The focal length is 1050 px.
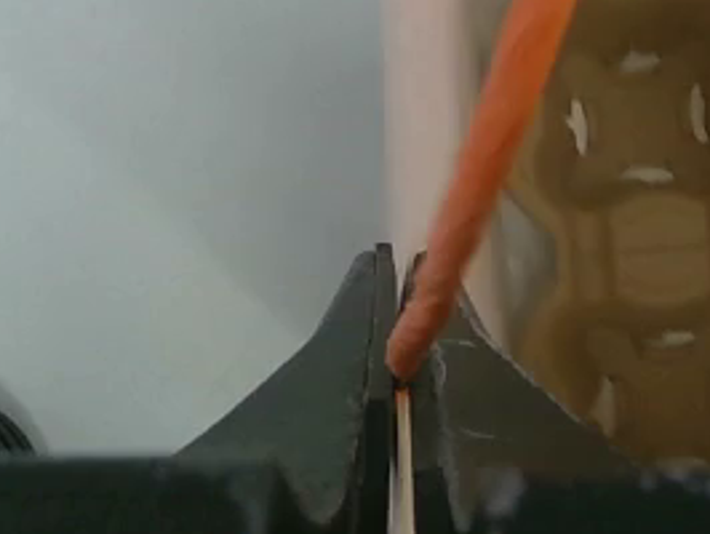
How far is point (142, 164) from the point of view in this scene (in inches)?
17.07

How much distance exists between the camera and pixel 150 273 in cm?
42.9

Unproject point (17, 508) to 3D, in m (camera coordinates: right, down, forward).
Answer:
(-0.011, 0.008, 0.035)

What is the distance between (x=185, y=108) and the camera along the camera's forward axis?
432 millimetres

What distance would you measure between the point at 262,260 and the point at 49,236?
9.2 centimetres

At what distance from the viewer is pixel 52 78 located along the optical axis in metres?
0.444

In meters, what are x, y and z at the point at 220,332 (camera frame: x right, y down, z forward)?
(-0.053, 0.025, 0.422)

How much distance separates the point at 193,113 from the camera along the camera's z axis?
1.414ft

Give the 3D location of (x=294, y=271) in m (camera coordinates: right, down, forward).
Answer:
(-0.023, 0.001, 0.418)

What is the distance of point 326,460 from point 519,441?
0.015 metres

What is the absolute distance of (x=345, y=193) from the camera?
41.6 cm

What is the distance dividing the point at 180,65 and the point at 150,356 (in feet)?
0.392

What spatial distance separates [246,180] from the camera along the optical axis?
42.4 centimetres

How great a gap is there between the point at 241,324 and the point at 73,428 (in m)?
0.080

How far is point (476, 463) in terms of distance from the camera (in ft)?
0.254

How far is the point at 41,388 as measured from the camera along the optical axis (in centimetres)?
43.5

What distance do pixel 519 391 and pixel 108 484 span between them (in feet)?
0.208
